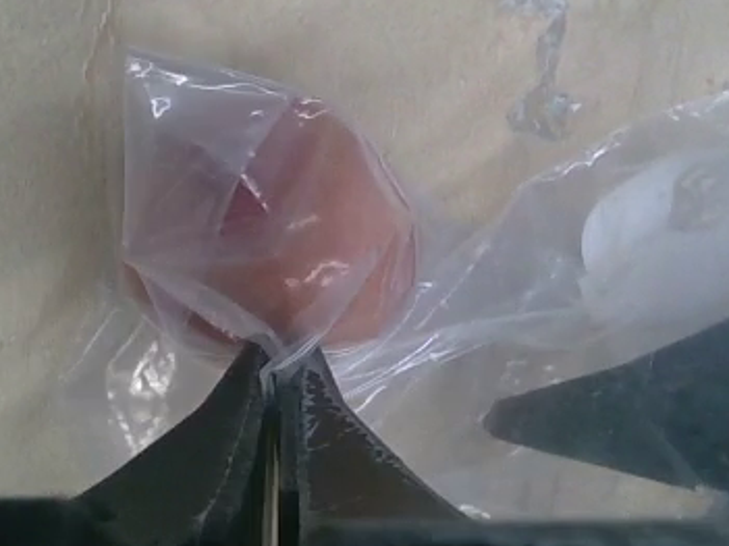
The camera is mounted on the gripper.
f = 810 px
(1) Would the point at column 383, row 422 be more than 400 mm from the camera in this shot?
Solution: no
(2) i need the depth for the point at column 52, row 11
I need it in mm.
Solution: Maybe 161 mm.
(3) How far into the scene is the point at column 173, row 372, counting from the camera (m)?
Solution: Its depth is about 0.202 m.
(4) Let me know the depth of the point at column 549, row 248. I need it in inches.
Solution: Somewhere near 11.5 in.
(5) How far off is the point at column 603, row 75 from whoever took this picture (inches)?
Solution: Around 11.3 in.
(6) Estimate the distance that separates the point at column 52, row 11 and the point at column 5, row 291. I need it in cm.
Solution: Close to 6.0 cm.
